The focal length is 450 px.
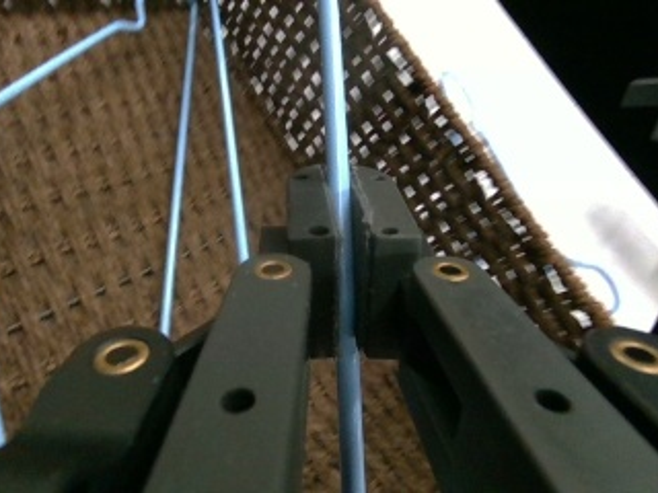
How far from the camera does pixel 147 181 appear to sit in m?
0.24

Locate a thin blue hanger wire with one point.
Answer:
(334, 155)

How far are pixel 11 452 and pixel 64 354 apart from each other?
166 millimetres

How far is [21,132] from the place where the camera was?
21.8 cm

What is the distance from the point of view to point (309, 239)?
0.09 metres

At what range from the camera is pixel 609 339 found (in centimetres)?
6.7

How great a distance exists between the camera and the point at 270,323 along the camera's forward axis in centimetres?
6.6

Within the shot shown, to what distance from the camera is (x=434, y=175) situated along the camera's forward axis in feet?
0.75

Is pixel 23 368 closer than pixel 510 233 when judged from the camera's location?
Yes

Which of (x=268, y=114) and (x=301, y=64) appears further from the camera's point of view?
(x=268, y=114)

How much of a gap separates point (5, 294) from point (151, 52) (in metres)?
0.18

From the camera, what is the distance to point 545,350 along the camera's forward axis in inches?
2.47

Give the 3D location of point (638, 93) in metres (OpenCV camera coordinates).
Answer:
(0.314, -0.156, 0.463)

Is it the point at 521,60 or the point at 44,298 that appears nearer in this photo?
the point at 44,298

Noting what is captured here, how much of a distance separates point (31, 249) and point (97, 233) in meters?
0.03

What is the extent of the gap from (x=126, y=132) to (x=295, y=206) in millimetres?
192

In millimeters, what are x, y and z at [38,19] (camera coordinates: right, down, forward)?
(-170, -133, 251)

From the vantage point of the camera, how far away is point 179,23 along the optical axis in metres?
0.31
